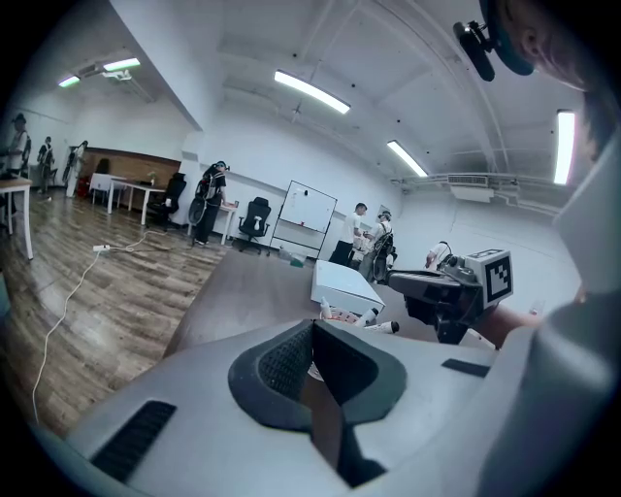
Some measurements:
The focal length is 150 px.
Would you say the surface at 412,189 sits under 8.3 m away from the camera?
[a] Yes
[b] No
[a] Yes
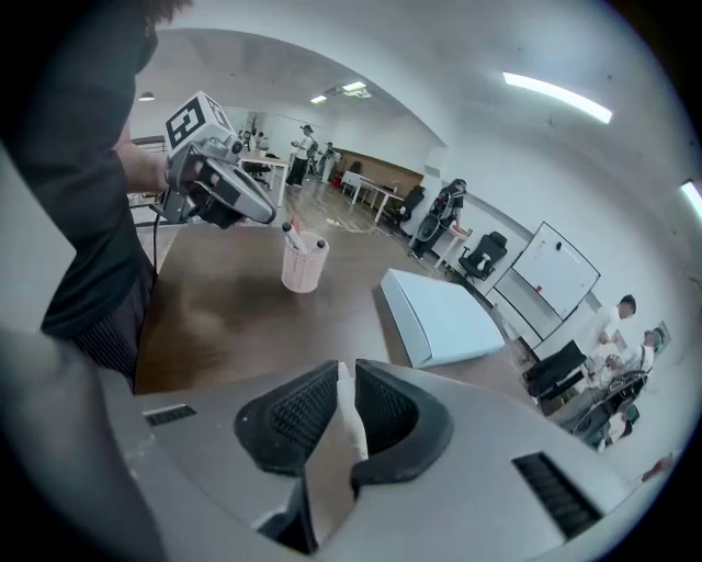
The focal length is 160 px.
Would you say the surface at 399,238 sits under 7 m away from the camera?
[a] Yes
[b] No
[a] Yes
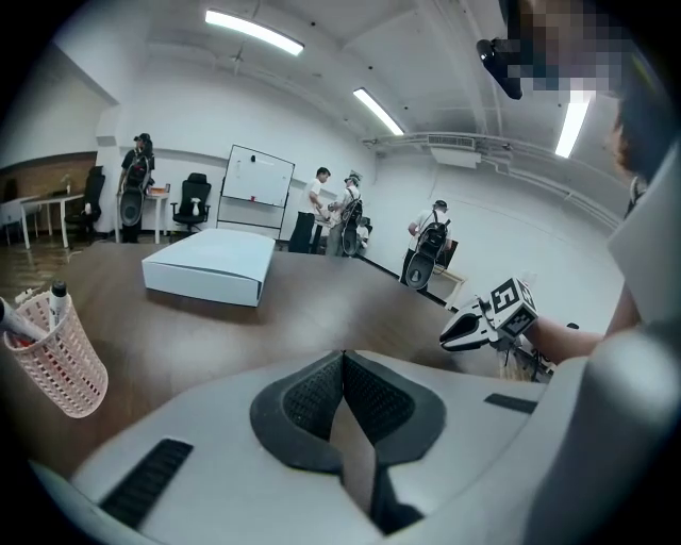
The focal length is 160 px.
Would you say the surface at 469,354 sits under 0.1 m away from the camera?
[a] Yes
[b] No
[b] No
